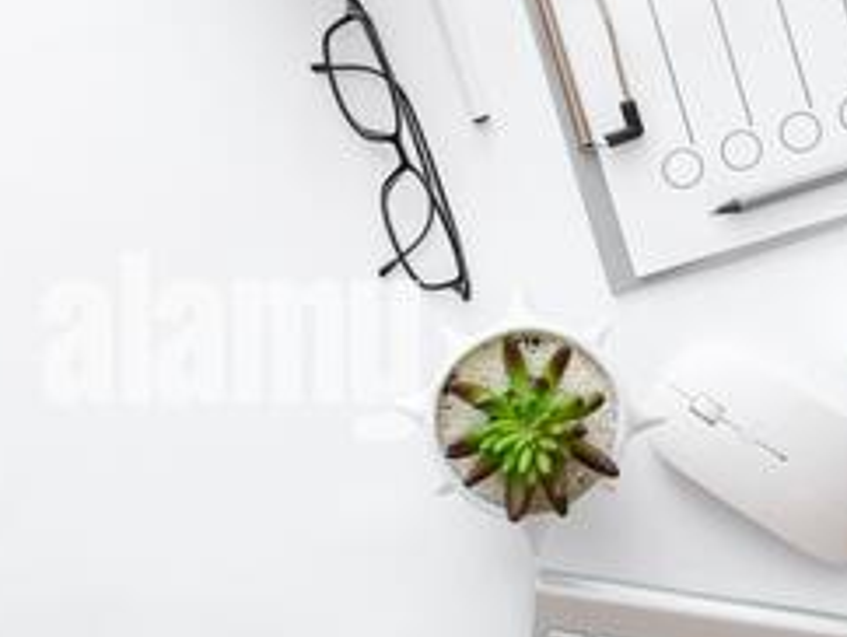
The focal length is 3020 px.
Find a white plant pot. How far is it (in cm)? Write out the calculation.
Location: (575, 379)
Edges: (456, 491), (603, 330)
Size in the image = √((603 − 456)² + (491 − 330)²) = 218 px
Actual size ≈ 8.6 cm
Distance from the camera = focal length × actual size / size in the image = 3020 × 8.6 / 218 = 119.1 cm
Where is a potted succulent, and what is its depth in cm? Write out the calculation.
Location: (530, 421)
Edges: (470, 351), (586, 491)
Size in the image = √((586 − 470)² + (491 − 351)²) = 182 px
Actual size ≈ 7.1 cm
Distance from the camera = focal length × actual size / size in the image = 3020 × 7.1 / 182 = 117.8 cm
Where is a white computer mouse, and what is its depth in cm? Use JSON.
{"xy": [782, 456], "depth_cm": 121.0}
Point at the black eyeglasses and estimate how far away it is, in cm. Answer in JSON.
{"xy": [411, 148], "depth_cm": 123.7}
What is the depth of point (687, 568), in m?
1.242
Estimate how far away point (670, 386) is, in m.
1.216
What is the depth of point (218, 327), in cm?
125.4
